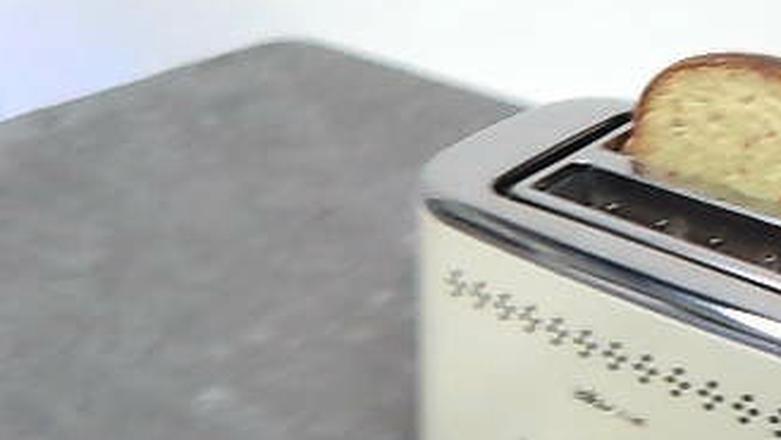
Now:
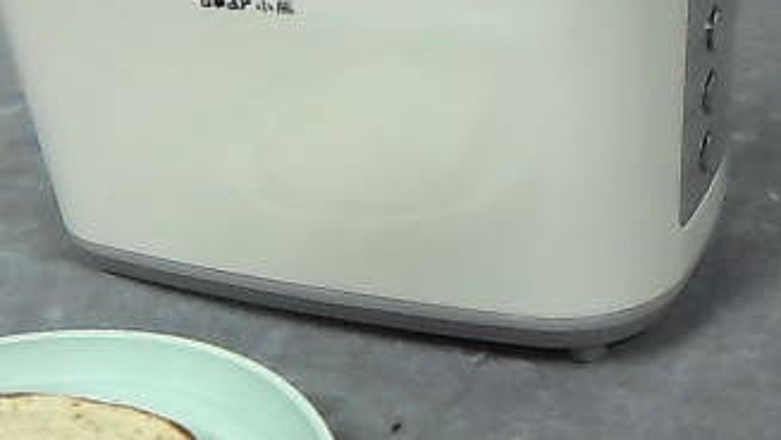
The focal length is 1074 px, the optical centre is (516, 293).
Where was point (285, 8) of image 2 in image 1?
[638, 422]
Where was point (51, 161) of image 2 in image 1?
[426, 432]
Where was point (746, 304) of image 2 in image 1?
out of view
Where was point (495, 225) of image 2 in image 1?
out of view
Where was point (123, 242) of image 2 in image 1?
out of view
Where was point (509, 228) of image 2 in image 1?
out of view
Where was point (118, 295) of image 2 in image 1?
out of view
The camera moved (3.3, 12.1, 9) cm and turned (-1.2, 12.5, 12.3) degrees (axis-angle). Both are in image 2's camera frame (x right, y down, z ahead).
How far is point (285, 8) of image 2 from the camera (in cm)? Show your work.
Same point in image 1: (638, 422)
Lens distortion: small
Without the rotation = (638, 422) rotated by (1.2, -12.5, -12.3) degrees = (427, 395)
Shift in y = 395 - 8 = 387 px
Pixels from centre = 395 - 293 = 102 px
Depth = (focal length * move down - pixels from centre * move ahead) / shift = (1074 * 12.1 - 102 * 9) / 387 = (12995.4 - 918) / 387 = 12077.4 / 387 = 31.2 cm
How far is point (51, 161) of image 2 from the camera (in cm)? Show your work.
Same point in image 1: (426, 432)
Lens distortion: small
Without the rotation = (426, 432) rotated by (1.2, -12.5, -12.3) degrees = (215, 457)
Shift in y = 457 - 161 = 296 px
Pixels from centre = 457 - 293 = 164 px
Depth = (focal length * move down - pixels from centre * move ahead) / shift = (1074 * 12.1 - 164 * 9) / 296 = (12995.4 - 1476) / 296 = 11519.4 / 296 = 38.9 cm
